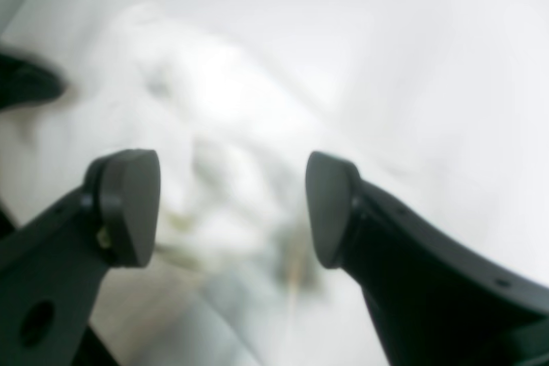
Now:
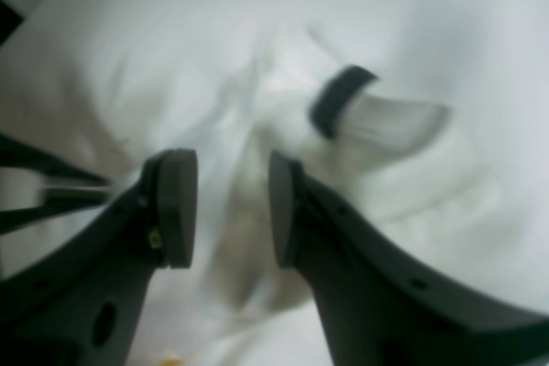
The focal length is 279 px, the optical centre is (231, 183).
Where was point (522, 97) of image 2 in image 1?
out of view
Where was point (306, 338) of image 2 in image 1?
[282, 159]
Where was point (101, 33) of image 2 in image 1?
[67, 29]
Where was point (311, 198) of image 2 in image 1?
on the gripper
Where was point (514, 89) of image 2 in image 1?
out of view
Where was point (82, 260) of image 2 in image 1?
on the gripper
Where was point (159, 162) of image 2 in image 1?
on the gripper
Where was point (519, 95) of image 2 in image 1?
out of view
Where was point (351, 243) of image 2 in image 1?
on the gripper
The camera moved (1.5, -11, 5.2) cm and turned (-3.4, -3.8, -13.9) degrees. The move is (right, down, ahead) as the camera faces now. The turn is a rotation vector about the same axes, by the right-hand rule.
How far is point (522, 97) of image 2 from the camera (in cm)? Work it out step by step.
In image 1: out of view, so can't triangulate
Depth ~ 15.6 cm
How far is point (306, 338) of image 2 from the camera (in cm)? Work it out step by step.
In image 1: (282, 159)
Lens distortion: small
Without the rotation = (282, 159) rotated by (3.4, 3.8, 13.9) degrees = (308, 157)
Disparity in y = 157 - 338 = -181 px
Pixels from centre = 157 - 183 = -26 px
Depth = (focal length * move down - pixels from centre * move ahead) / disparity = (279 * (-11) - (-26) * 5.2) / (-181) = (-3069 - (-135.2)) / (-181) = -2933.8 / (-181) = 16.2 cm
